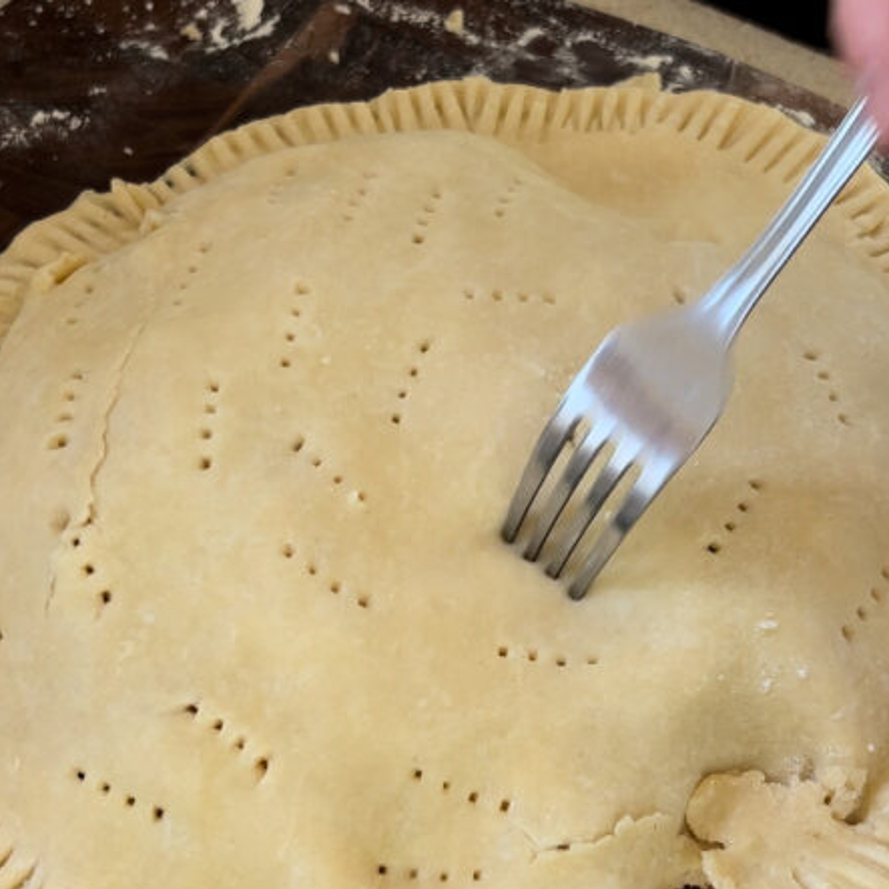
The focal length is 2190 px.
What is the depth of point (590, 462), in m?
0.411
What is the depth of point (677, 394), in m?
0.410
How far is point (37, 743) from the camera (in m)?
0.428
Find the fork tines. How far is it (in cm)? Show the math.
Position in the image: (566, 484)
Edges: (570, 597), (595, 408)
Size in the image = √((595 − 570)² + (597 − 408)²) = 191 px
True size ≈ 3.6 cm
Depth = focal length × true size / size in the image = 2190 × 3.6 / 191 = 41.3 cm
